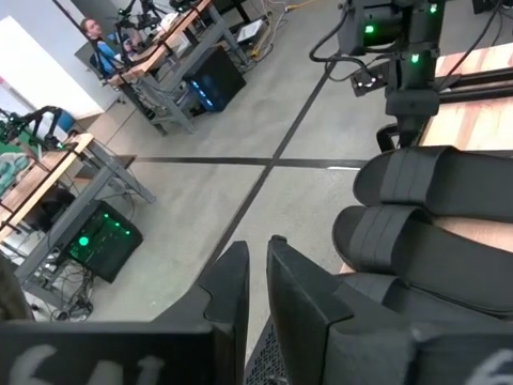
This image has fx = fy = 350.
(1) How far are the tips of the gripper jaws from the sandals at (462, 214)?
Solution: 0.449 metres
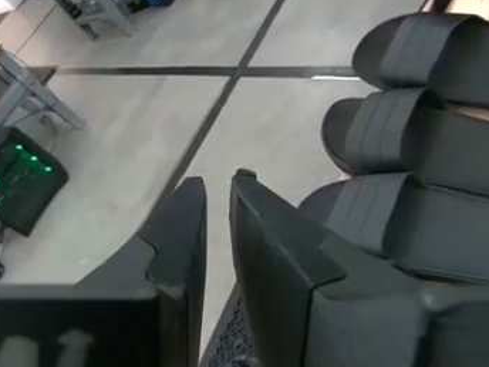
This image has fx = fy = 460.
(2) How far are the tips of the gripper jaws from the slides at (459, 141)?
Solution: 0.442 metres
